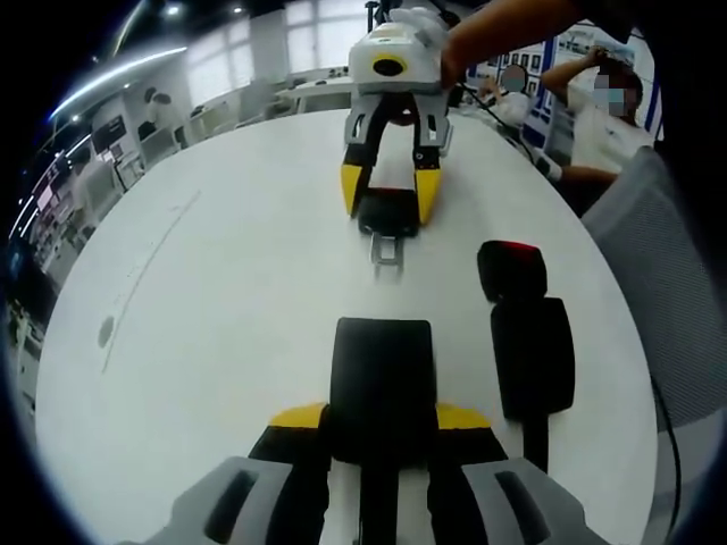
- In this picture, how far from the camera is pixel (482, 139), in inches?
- 15.8 inches
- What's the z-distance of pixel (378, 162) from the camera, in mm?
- 304 millimeters
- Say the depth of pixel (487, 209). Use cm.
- 24.0 centimeters
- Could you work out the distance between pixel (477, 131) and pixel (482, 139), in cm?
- 6.9 centimeters
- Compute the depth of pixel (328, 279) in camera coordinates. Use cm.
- 18.5 centimeters
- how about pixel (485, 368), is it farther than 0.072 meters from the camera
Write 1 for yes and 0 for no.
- 1
